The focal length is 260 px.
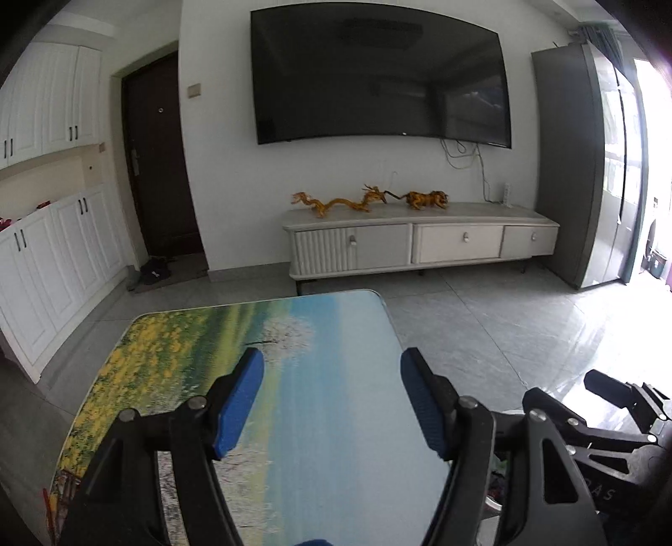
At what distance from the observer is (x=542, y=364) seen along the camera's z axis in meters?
0.777

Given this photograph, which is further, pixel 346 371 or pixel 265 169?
pixel 265 169

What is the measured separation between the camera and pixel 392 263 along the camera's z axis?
1309 mm

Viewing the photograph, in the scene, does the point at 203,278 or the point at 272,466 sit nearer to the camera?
the point at 272,466

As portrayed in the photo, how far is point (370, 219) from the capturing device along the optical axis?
119.4 cm

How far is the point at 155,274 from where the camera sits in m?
1.675

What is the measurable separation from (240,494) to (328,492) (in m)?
0.094

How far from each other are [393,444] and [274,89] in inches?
56.89

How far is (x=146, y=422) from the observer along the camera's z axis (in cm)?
6.2

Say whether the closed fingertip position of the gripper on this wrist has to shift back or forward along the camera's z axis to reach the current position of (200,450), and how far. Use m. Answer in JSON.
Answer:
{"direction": "back", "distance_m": 0.077}

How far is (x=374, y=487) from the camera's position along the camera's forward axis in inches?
7.86

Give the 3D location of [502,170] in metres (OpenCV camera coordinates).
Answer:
(1.152, -0.764, 1.349)

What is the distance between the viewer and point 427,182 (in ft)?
4.526

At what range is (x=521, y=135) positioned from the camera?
48.45 inches

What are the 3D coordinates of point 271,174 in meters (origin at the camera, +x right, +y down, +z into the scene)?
(-0.335, -0.595, 1.303)

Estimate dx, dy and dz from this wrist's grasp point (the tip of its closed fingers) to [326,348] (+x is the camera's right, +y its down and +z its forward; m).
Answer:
(-0.009, 0.066, 0.260)

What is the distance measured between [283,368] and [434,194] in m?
1.294

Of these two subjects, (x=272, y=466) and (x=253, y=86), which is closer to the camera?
(x=272, y=466)

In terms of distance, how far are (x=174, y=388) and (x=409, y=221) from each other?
1.180 metres

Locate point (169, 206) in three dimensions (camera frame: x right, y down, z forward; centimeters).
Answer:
(-144.7, -68.1, 189.4)

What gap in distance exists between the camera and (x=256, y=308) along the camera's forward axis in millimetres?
497

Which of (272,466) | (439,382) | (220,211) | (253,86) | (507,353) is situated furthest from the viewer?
(220,211)

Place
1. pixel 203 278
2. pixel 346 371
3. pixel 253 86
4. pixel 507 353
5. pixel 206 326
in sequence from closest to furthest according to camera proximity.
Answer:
pixel 346 371, pixel 206 326, pixel 507 353, pixel 253 86, pixel 203 278

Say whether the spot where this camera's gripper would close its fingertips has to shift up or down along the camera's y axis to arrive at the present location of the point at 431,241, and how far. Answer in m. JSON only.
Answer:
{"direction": "up", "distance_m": 0.252}

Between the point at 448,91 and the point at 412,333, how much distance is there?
4.400 ft

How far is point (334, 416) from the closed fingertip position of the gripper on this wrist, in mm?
200

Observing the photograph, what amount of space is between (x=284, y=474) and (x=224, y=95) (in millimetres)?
1604
